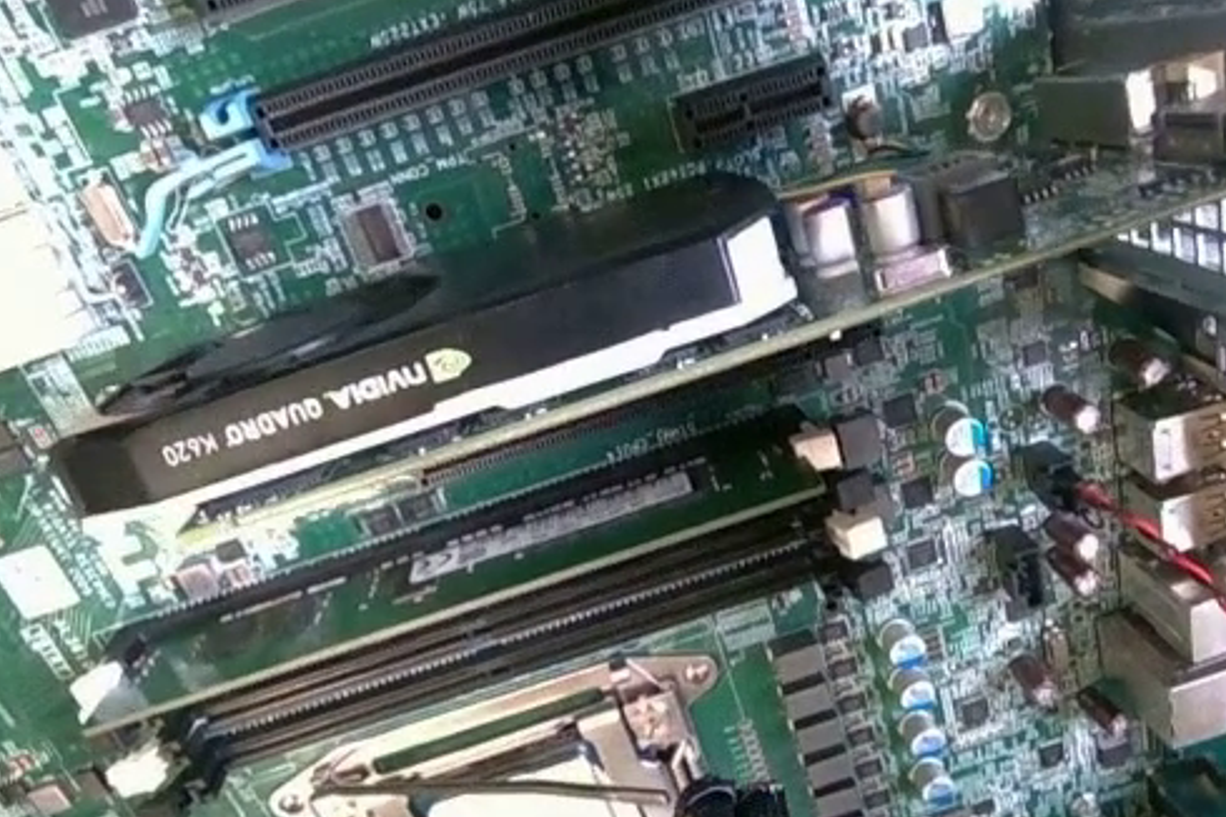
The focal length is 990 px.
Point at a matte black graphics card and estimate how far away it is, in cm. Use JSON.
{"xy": [575, 301], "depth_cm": 10.9}
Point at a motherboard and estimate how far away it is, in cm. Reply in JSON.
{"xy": [219, 657], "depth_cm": 17.5}
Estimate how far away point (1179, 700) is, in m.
0.20
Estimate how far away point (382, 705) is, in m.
0.20
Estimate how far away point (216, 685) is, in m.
0.17
